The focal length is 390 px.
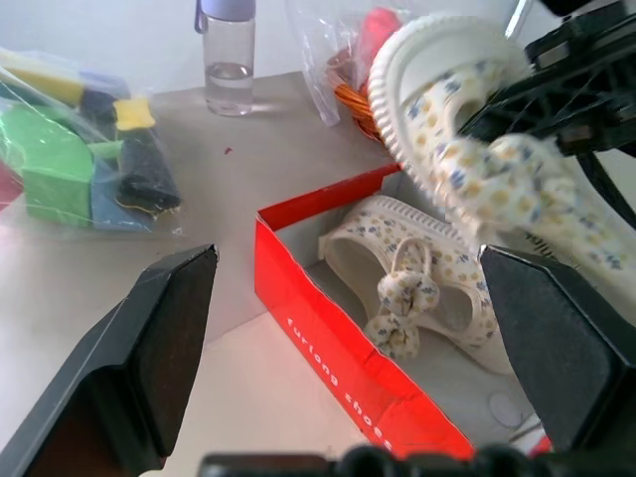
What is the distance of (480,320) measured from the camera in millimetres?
250

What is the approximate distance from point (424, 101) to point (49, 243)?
319mm

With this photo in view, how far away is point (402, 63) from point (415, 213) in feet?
0.456

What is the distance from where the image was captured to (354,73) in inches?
19.25

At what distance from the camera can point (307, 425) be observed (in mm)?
238

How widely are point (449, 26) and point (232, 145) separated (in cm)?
34.5

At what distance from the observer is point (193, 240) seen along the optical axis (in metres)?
0.353

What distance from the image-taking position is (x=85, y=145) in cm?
32.9

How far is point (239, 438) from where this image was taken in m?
0.228

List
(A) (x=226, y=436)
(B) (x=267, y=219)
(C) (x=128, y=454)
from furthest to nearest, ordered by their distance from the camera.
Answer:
(B) (x=267, y=219)
(A) (x=226, y=436)
(C) (x=128, y=454)

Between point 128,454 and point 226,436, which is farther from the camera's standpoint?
point 226,436

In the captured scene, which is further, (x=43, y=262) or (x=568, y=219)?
(x=43, y=262)

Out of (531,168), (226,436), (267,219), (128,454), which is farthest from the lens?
(267,219)

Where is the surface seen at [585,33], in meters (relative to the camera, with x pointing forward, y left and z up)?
(0.160, -0.110, 0.085)

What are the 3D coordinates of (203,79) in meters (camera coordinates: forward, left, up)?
(0.499, 0.147, 0.206)

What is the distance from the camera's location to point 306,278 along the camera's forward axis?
0.774ft

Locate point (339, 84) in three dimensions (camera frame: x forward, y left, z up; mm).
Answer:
(499, -27, 198)

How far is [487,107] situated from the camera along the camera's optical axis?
0.165m

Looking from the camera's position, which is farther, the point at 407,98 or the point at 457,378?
the point at 457,378

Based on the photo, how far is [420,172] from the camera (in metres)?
0.172

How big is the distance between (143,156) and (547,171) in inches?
12.73

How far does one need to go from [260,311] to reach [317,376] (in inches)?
2.65

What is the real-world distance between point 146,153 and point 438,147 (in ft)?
0.951
